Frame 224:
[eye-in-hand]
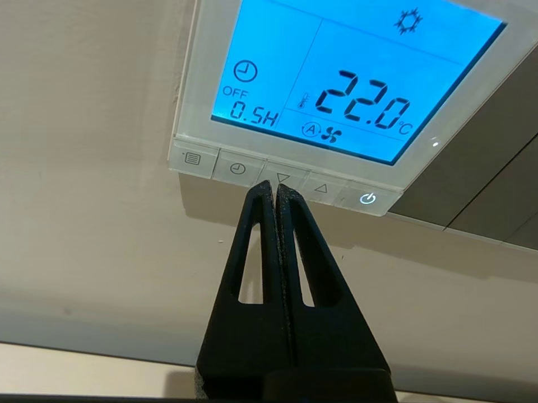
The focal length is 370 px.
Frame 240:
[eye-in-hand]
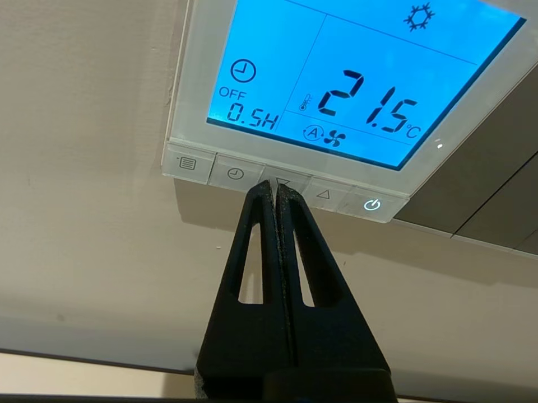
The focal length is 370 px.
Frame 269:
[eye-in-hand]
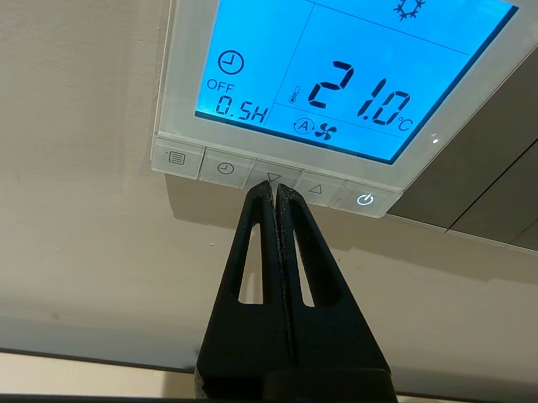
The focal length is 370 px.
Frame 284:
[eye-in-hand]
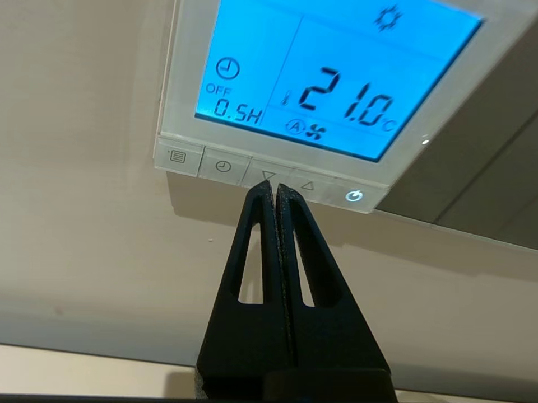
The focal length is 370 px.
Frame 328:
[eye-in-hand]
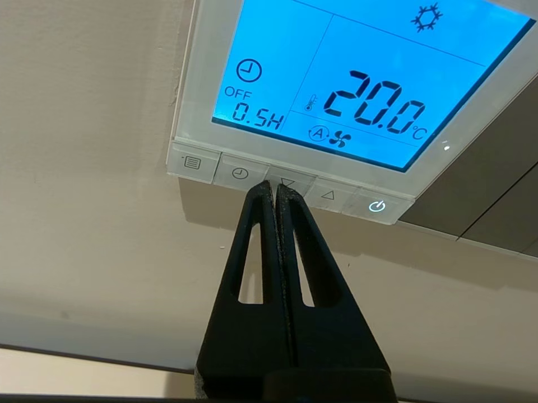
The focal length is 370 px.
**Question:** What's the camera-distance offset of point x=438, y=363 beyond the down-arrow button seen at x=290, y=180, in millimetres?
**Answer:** It's 169 millimeters deeper.

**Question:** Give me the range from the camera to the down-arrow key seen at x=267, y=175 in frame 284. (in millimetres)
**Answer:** 135 millimeters or so.

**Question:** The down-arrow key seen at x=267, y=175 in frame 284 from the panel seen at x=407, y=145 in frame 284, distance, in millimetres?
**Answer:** Estimated: 49 millimeters.

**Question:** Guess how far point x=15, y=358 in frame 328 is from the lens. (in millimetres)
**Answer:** It's 225 millimeters away.

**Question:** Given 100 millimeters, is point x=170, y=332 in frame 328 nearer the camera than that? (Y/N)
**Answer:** N.

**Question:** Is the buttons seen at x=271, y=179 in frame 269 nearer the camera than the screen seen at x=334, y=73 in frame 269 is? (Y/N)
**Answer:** N.

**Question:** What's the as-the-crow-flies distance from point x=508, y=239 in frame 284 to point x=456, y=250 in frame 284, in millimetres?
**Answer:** 33 millimeters

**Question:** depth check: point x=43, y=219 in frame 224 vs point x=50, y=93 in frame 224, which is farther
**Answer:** Point x=43, y=219 in frame 224 lies farther out.

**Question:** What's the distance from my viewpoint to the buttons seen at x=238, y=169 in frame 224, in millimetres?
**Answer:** I'd estimate 131 millimeters.

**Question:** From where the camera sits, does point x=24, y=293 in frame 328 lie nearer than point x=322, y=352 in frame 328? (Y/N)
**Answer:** N.

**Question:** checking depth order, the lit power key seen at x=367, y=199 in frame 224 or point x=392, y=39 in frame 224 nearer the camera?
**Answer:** Point x=392, y=39 in frame 224 sits closer.

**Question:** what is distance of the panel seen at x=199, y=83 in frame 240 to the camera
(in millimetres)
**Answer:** 100 millimeters from the camera.

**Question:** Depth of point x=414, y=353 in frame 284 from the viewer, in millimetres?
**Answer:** Estimated at 304 millimeters.

